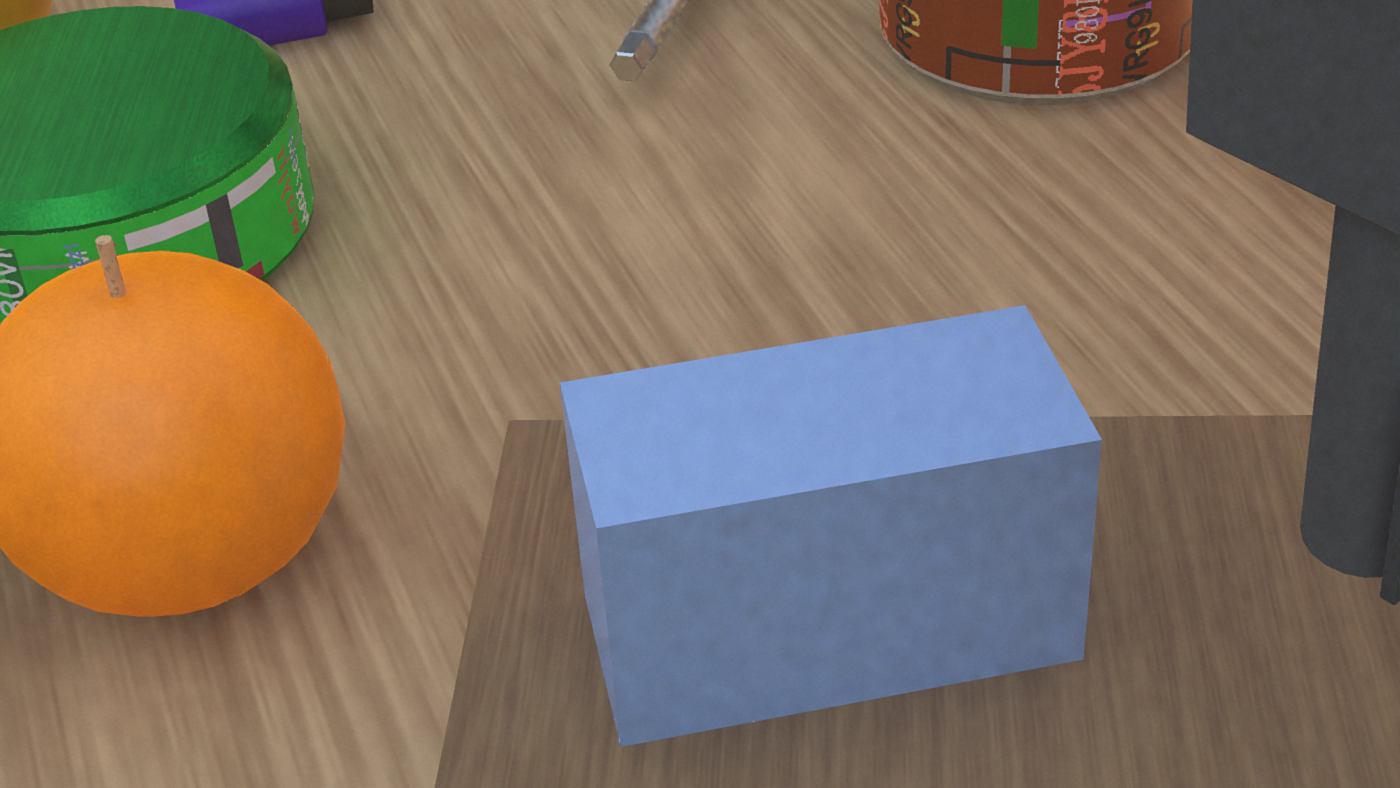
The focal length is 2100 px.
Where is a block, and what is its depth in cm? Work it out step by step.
Pixel: (831, 521)
Opposite edges: (813, 340), (873, 698)
Apparent span = sqrt((873 - 813)**2 + (698 - 340)**2) = 363 px
Real span ~ 5.6 cm
Distance from the camera = focal length * real span / apparent span = 2100 * 5.6 / 363 = 32.4 cm
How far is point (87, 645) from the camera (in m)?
0.348
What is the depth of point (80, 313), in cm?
32.6
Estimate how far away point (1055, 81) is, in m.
0.460
